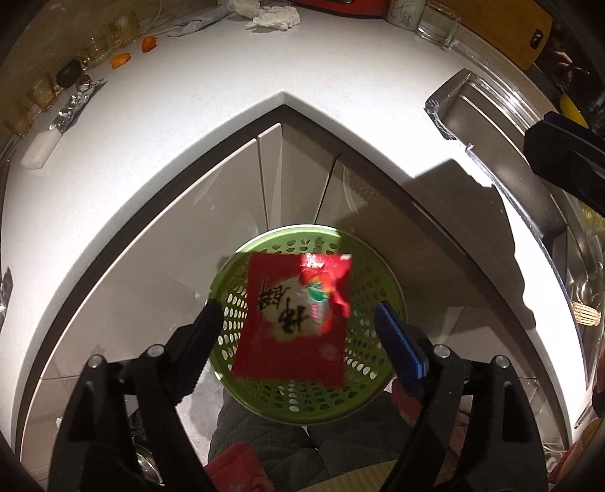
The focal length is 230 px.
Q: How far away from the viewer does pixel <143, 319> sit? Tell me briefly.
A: Approximately 0.282 metres.
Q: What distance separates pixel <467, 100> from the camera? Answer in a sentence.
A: It's about 0.363 metres away.
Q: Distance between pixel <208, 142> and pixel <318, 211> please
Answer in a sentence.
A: They're about 0.219 metres apart.
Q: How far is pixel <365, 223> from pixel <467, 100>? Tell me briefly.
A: Looks like 0.467 metres.
